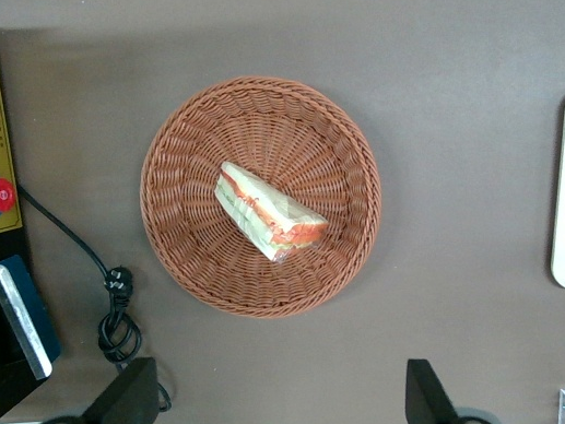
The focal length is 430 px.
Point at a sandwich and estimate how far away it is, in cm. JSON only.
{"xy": [268, 212], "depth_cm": 46.0}
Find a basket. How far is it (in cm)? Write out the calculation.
Pixel: (183, 246)
Edge pixels: (140, 197), (380, 197)
Apparent size = 380 − 140 = 240 px
Actual size ≈ 29.1 cm
Distance = focal length × actual size ÷ apparent size = 430 × 29.1 ÷ 240 = 52.1 cm
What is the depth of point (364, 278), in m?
0.579
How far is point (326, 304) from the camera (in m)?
0.588
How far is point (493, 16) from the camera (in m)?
0.510
